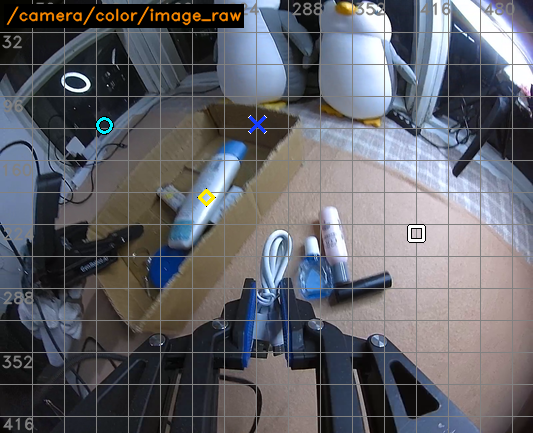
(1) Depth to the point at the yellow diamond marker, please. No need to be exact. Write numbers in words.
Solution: Nineteen centimetres
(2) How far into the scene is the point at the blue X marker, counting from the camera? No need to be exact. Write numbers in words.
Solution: Twenty-four centimetres
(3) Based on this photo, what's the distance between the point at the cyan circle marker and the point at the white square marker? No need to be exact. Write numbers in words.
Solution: Eighty-one centimetres
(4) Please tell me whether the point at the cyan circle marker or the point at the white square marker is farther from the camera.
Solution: The point at the cyan circle marker
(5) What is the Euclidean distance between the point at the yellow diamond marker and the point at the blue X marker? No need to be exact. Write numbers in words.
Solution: Thirteen centimetres
